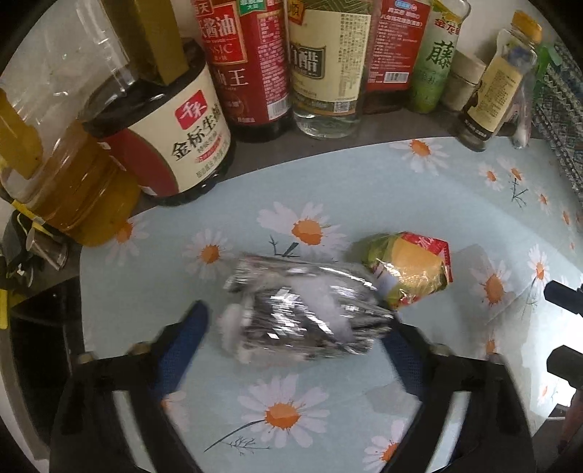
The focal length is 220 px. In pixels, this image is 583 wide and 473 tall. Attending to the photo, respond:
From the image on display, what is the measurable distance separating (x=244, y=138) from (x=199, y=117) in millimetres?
74

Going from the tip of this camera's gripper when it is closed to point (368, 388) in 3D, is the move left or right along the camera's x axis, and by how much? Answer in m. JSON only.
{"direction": "right", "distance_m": 0.052}

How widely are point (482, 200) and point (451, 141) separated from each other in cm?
7.9

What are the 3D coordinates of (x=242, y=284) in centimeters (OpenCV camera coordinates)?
(-2.3, 1.9, 9.9)

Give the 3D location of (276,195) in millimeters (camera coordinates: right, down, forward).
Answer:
(-13, -38, 176)

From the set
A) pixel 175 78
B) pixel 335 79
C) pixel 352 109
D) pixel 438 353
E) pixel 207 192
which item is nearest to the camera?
pixel 438 353

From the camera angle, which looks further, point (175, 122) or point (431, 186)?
point (431, 186)

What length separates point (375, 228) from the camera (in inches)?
6.41

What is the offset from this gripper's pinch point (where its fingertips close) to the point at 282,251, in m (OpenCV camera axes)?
(-0.007, -0.029, 0.030)

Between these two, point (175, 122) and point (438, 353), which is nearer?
point (438, 353)

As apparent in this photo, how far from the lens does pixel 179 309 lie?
0.488 feet

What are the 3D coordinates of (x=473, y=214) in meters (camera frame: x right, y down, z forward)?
(0.172, -0.027, 0.162)

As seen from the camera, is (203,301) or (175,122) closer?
(175,122)

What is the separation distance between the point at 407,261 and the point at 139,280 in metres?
0.206

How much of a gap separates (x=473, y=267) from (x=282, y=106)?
214 millimetres

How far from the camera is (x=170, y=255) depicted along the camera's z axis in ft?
0.536

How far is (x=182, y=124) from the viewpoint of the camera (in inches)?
4.48

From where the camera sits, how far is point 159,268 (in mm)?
160

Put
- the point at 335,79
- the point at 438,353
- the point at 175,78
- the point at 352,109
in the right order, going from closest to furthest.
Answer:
the point at 438,353 → the point at 175,78 → the point at 335,79 → the point at 352,109

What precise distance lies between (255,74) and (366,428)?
264 millimetres

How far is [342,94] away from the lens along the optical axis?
138 mm

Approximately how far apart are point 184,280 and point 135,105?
5.03 inches

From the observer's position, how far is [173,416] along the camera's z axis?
0.389 feet

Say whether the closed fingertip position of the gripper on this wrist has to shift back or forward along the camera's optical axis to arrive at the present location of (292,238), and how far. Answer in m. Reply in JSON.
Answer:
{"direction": "forward", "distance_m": 0.033}

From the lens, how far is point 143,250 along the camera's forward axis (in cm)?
16.6

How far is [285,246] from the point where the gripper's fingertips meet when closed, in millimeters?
45

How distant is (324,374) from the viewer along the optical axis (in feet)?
0.428
